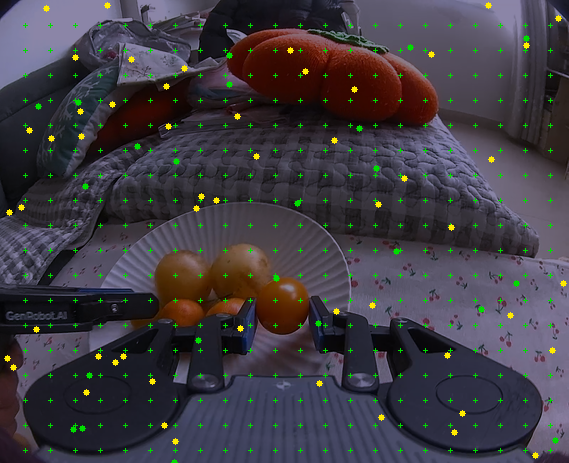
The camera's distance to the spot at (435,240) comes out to 24 centimeters.
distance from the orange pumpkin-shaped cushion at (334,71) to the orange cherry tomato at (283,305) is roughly 30 centimeters
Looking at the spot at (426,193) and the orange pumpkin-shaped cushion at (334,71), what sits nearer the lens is the spot at (426,193).
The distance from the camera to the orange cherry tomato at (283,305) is 13 centimeters.
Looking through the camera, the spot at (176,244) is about 25 centimeters away.
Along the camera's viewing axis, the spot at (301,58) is 28 centimeters out.
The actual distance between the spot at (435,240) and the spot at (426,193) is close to 5 centimeters.
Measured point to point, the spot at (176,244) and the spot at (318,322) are 19 centimeters apart.
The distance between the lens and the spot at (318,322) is 11 centimeters.
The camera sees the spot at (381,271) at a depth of 22 centimeters.
